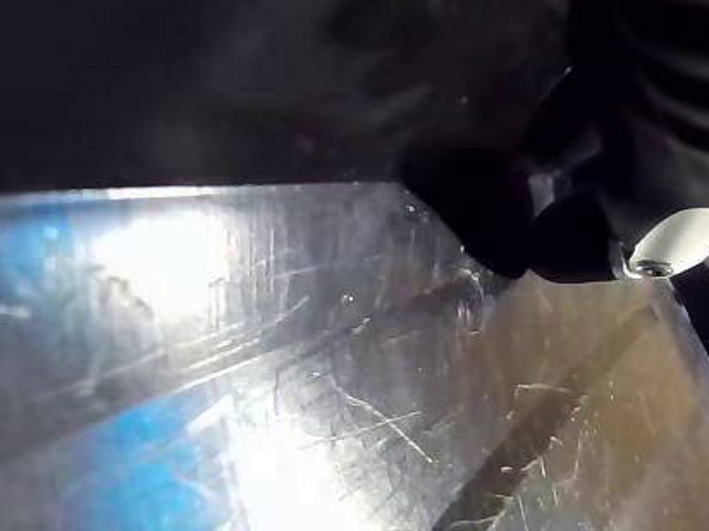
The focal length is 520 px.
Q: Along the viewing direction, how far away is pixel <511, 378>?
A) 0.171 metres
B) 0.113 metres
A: B) 0.113 metres
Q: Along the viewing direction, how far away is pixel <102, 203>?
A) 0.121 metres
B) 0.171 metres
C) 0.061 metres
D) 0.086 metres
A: A) 0.121 metres
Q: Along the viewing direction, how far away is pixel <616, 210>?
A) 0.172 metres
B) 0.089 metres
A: B) 0.089 metres
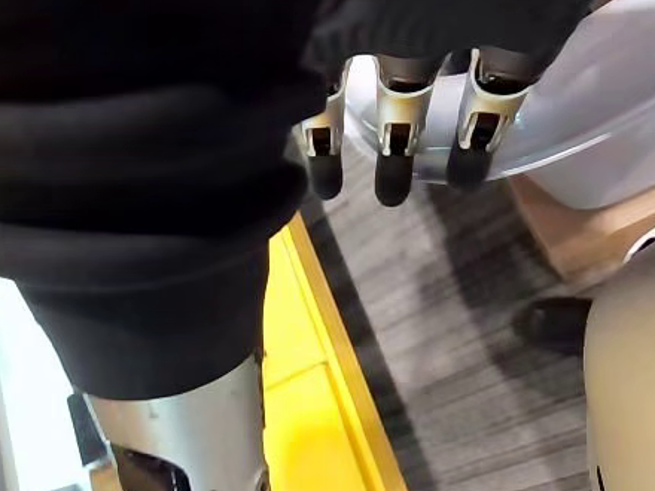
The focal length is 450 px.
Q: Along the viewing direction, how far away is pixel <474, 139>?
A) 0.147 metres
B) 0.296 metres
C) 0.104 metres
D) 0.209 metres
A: A) 0.147 metres
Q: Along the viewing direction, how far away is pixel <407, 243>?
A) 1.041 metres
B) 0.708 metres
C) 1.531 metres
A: B) 0.708 metres
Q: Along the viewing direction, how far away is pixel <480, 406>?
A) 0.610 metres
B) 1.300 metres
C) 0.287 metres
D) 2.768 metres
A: A) 0.610 metres
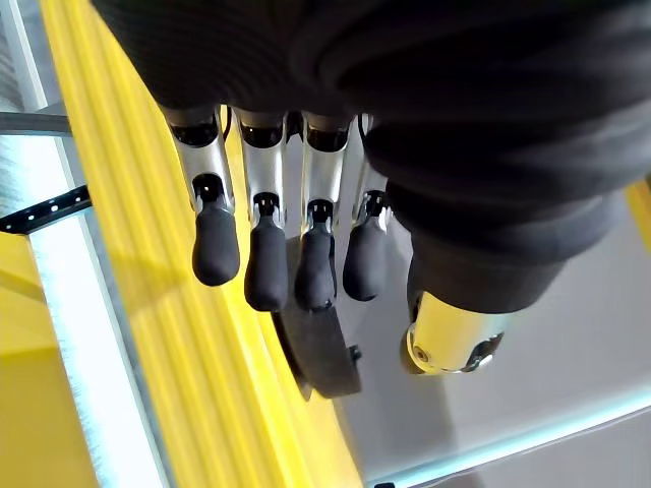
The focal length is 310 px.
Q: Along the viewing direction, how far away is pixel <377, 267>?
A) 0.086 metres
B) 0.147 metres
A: B) 0.147 metres
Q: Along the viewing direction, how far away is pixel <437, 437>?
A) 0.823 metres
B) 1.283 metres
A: A) 0.823 metres
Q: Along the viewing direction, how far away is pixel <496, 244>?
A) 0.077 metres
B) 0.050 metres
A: A) 0.077 metres
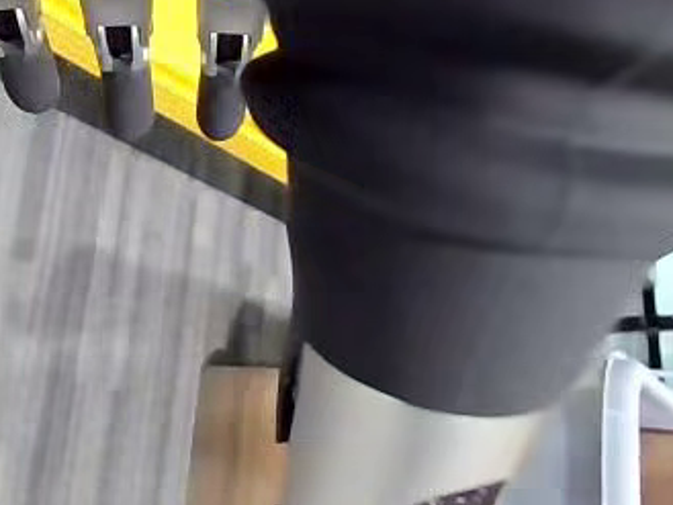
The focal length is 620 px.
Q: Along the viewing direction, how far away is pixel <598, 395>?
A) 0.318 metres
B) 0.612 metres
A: B) 0.612 metres
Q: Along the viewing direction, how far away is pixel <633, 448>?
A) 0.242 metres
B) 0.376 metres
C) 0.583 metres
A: C) 0.583 metres
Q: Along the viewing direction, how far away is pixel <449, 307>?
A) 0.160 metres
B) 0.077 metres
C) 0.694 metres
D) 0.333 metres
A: B) 0.077 metres
